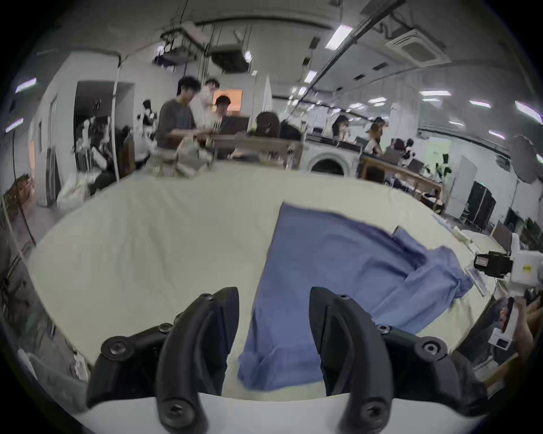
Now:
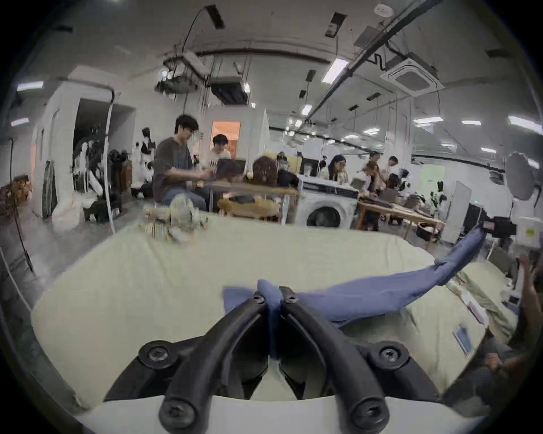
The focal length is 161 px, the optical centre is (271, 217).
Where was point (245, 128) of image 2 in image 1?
[247, 96]
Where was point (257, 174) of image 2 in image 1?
[260, 126]
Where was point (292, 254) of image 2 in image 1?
[296, 185]
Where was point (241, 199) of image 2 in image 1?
[246, 159]
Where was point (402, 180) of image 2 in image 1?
[407, 149]
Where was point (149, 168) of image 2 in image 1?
[152, 139]
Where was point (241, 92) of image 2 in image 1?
[243, 60]
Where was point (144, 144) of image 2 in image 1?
[146, 116]
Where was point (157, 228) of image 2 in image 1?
[164, 168]
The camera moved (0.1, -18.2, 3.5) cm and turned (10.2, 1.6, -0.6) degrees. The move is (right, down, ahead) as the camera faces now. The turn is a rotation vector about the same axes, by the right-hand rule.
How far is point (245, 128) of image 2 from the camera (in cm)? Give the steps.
Match in image 1: (247, 96)
Lens distortion: too large to triangulate
Depth ~ 541.5 cm
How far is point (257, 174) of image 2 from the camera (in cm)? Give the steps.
Match in image 1: (260, 126)
Lens distortion: too large to triangulate
Depth ~ 135.0 cm
